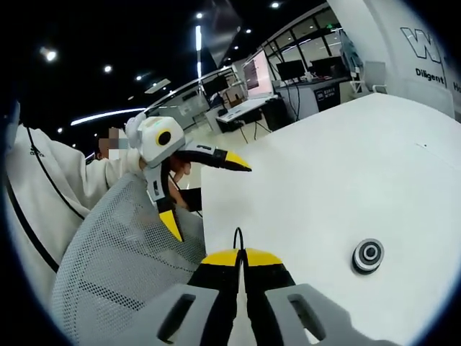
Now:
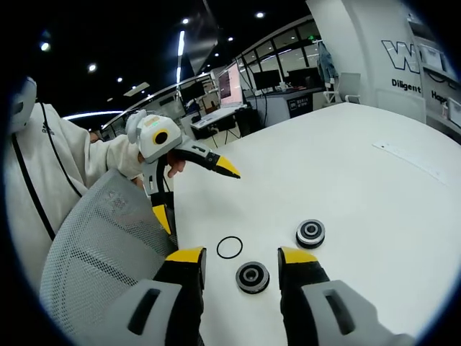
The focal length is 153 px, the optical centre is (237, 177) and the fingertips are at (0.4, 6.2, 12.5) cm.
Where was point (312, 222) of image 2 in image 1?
[371, 242]
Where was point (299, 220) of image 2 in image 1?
[355, 240]
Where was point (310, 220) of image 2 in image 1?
[368, 241]
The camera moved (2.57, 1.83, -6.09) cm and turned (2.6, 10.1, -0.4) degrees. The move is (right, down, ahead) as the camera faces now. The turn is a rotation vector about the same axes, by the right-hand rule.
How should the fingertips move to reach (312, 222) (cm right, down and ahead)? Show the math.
Match in image 1: (371, 242)
Lens distortion: too large to triangulate
Estimated depth ≈ 19.7 cm
Right of the camera ≈ 11.0 cm
Down from the camera ≈ 6.6 cm
Offset = (right, down, depth) - fingertips = (11.0, 6.6, 19.7) - (0.4, 6.2, 12.5) = (10.6, 0.4, 7.2) cm
Between the fingers? no
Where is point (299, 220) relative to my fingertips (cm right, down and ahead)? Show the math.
Match in image 1: (355, 240)
Lens distortion: too large to triangulate
Estimated depth ≈ 22.9 cm
Right of the camera ≈ 10.1 cm
Down from the camera ≈ 7.2 cm
Offset = (right, down, depth) - fingertips = (10.1, 7.2, 22.9) - (0.4, 6.2, 12.5) = (9.7, 1.0, 10.4) cm
Between the fingers? no
